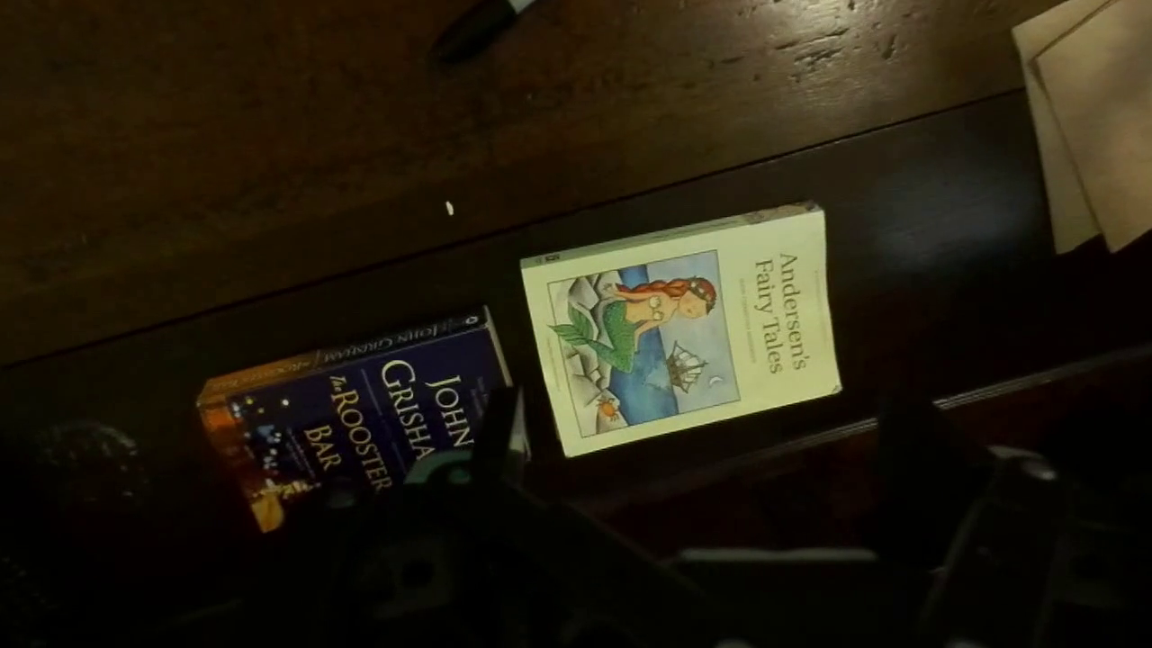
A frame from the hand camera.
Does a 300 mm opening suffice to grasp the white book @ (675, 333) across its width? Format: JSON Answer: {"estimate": true}
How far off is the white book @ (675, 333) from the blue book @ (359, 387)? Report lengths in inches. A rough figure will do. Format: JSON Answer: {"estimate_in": 8}
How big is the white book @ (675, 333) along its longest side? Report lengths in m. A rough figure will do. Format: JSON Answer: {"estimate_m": 0.20}
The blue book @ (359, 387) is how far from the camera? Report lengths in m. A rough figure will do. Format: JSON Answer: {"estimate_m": 0.41}
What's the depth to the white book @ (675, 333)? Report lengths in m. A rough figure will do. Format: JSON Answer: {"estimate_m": 0.43}
